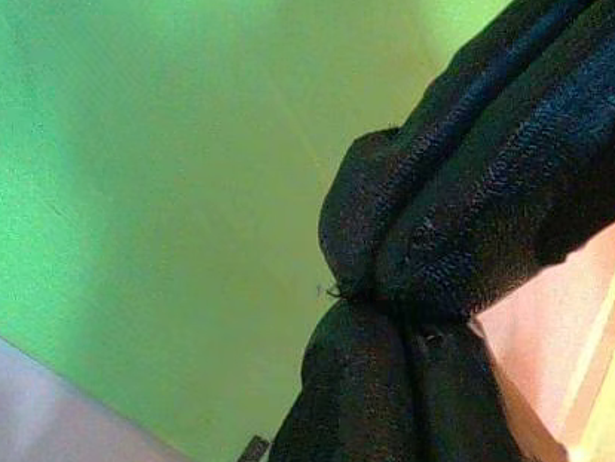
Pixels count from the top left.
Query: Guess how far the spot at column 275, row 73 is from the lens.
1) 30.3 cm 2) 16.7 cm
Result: 1)
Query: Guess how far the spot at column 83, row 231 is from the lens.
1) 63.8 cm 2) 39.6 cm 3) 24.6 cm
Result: 3)
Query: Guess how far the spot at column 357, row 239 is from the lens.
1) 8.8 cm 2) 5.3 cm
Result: 1)
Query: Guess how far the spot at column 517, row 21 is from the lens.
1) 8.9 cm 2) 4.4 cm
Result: 1)
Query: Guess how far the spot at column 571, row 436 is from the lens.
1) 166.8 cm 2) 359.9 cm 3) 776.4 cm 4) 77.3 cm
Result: 4)
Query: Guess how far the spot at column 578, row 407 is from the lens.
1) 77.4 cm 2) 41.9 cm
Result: 1)
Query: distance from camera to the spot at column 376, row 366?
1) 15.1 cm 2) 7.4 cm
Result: 2)
